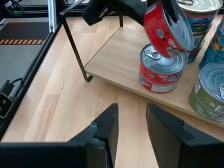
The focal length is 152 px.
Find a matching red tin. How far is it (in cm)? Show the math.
Pixel: (161, 72)
Opposite edges: (140, 64), (181, 75)
Size in the image = √((181 − 140)² + (75 − 64)²) = 42 px
Actual size ≈ 7.6 cm
Distance from the camera = focal length × actual size ÷ size in the image = 152 × 7.6 ÷ 42 = 27.5 cm
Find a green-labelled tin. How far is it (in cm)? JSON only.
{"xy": [223, 88], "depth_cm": 23.1}
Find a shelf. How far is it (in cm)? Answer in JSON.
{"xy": [122, 65], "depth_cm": 35.9}
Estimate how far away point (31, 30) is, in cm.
182.7
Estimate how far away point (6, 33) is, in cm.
181.9
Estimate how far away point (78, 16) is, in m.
0.618
